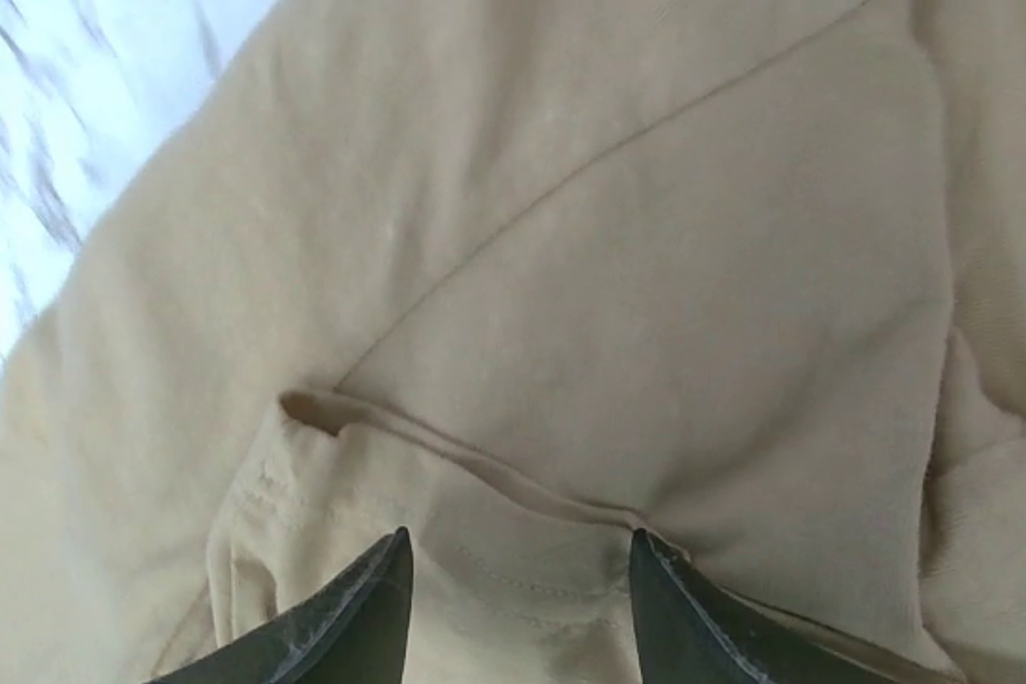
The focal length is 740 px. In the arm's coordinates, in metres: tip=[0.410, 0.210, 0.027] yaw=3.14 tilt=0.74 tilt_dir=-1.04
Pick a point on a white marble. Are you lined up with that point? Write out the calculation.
White marble: pixel (59, 93)
Going straight down, the gripper lands at: (535, 541)
Error right in the picture ≈ -0.138 m
Error up in the picture ≈ 0.103 m
Picture right, in the arm's axes = (cos(yaw), sin(yaw)) = (cos(3.14), sin(3.14)) = (-1.000, 0.002)
Picture up, in the arm's axes = (-sin(yaw), cos(yaw)) = (-0.002, -1.000)
Move = error right × picture right + error up × picture up = -0.138 × (-1.000, 0.002) + 0.103 × (-0.002, -1.000) = (0.138, -0.103) m
Target = tip + move = (0.410, 0.210) + (0.138, -0.103) = (0.548, 0.107) m
Distance to move = √(0.138² + (-0.103)²) = 0.172 m
Lined up (within 0.02 m)? 0.172 ≥ 0.02, so no
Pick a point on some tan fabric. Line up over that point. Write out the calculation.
Tan fabric: pixel (752, 279)
Going straight down, the gripper lands at: (535, 541)
Error right in the picture ≈ 0.041 m
Error up in the picture ≈ 0.054 m
Picture right, in the arm's axes = (cos(yaw), sin(yaw)) = (cos(3.14), sin(3.14)) = (-1.000, 0.002)
Picture up, in the arm's axes = (-sin(yaw), cos(yaw)) = (-0.002, -1.000)
Move = error right × picture right + error up × picture up = 0.041 × (-1.000, 0.002) + 0.054 × (-0.002, -1.000) = (-0.041, -0.054) m
Target = tip + move = (0.410, 0.210) + (-0.041, -0.054) = (0.369, 0.156) m
Distance to move = √((-0.041)² + (-0.054)²) = 0.068 m
Lined up before moving (within 0.02 m)? 0.068 ≥ 0.02, so no
